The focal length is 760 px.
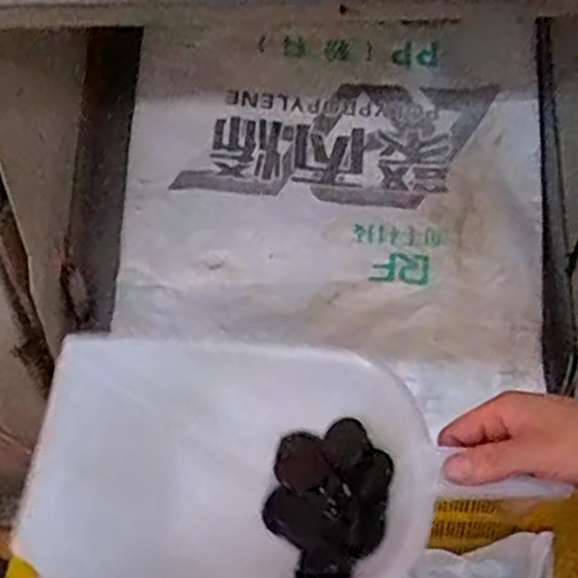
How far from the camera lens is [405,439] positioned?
49.3 centimetres

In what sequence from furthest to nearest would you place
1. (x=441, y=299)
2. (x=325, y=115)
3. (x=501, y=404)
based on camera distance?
(x=325, y=115) → (x=441, y=299) → (x=501, y=404)

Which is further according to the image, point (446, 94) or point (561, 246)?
point (446, 94)

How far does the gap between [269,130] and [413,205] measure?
0.250 metres

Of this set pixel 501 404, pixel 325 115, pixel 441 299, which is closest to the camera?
pixel 501 404

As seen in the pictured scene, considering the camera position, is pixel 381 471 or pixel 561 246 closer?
pixel 381 471

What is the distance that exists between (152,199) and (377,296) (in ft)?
1.150

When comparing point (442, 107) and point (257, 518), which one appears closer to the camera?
point (257, 518)

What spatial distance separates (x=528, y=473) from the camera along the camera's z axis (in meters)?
0.453

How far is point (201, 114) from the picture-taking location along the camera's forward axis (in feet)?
3.842

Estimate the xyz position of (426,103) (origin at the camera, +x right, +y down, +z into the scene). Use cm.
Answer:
(22.5, -30.3, 127.1)

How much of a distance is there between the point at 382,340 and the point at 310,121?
406 mm

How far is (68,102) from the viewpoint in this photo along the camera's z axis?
102.6cm

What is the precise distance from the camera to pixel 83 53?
1.012 m

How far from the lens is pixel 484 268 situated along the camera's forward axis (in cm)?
109.7

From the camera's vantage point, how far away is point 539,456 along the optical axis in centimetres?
44.5

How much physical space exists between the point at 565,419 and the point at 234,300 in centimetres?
62.9

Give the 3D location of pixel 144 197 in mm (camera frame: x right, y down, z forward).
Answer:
(-209, -133, 1106)

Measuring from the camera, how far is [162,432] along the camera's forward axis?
505 mm

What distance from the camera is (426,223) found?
3.687ft

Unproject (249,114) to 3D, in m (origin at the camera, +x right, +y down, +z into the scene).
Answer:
(-0.062, -0.275, 1.215)

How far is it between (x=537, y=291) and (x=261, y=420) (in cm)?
65.6

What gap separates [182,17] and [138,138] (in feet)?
0.602
